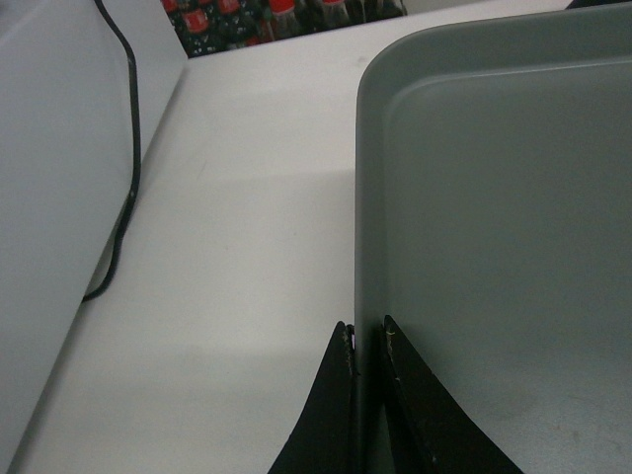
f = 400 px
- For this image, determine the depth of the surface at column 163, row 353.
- About 22.7cm from the camera.
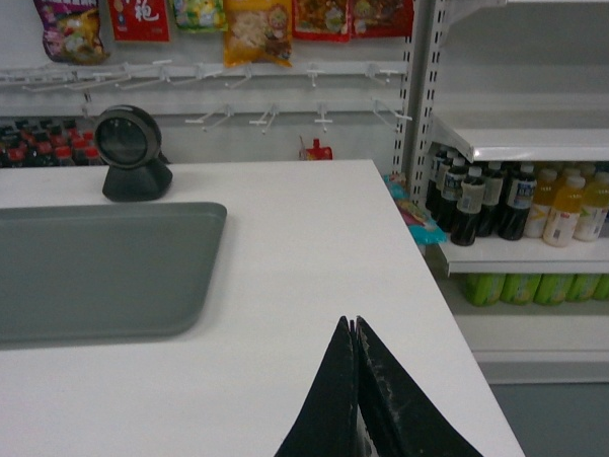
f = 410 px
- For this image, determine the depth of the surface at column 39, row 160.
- About 103.0cm from the camera.
